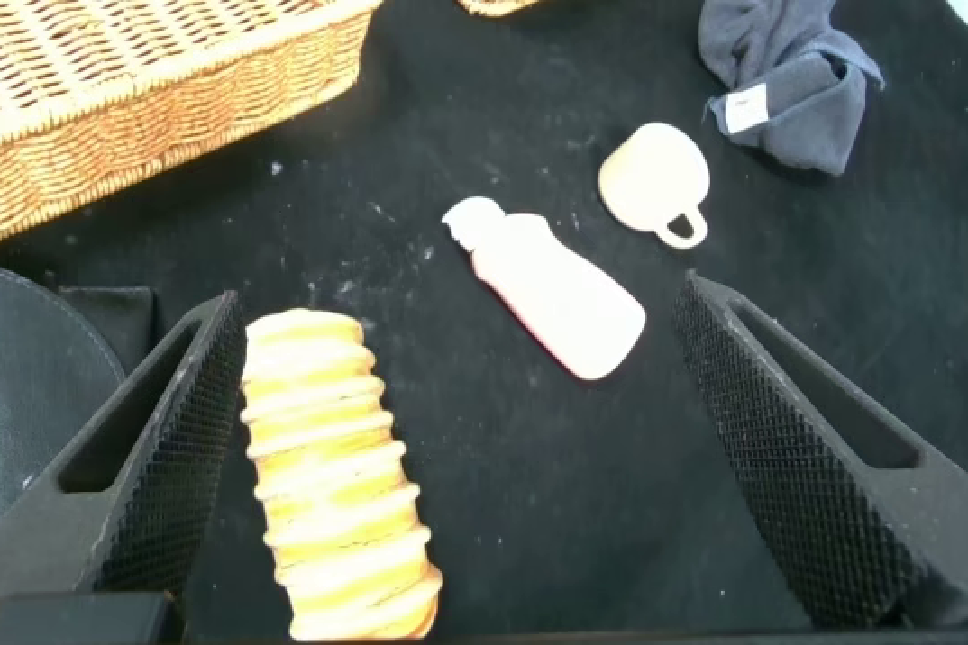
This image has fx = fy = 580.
- the pink bottle seen at [570, 303] length estimate (centimeters): 11.5
- the pink bottle seen at [570, 303] z distance from camera (centimeters): 29.9
